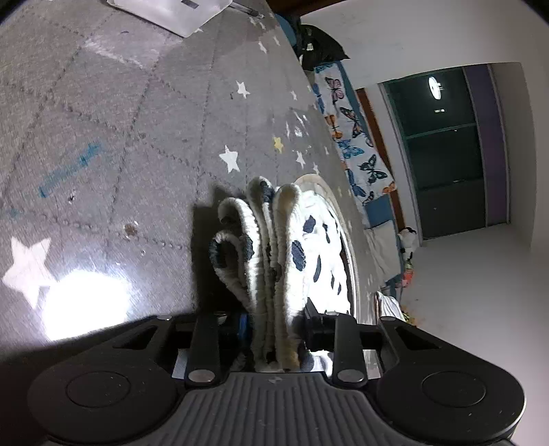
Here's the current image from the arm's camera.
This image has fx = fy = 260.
Q1. what depth is the grey star-print tablecloth at <137, 120> at
A1. Around 11.6 centimetres

Q2. Which one's further back, pixel <150, 166> or pixel <106, 188>?
A2. Pixel <150, 166>

Q3. Please report the distance between the lens and pixel <416, 317>.
A3. Around 214.8 centimetres

Q4. Please give distance of pixel <106, 188> from pixel <416, 317>.
A4. Around 262.3 centimetres

